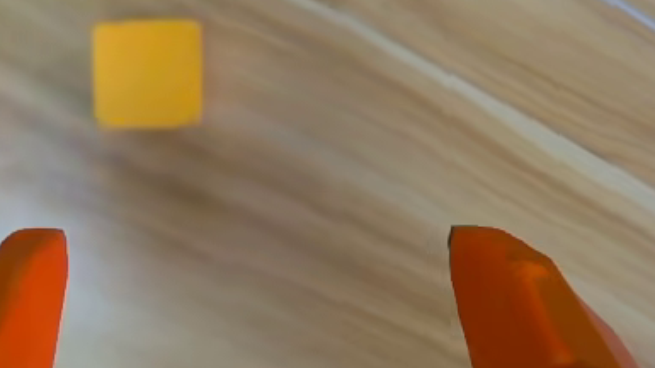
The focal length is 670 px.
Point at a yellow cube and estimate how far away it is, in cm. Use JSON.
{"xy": [148, 62], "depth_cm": 28.2}
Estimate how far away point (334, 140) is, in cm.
29.9
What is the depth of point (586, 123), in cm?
31.5
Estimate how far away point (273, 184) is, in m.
0.299
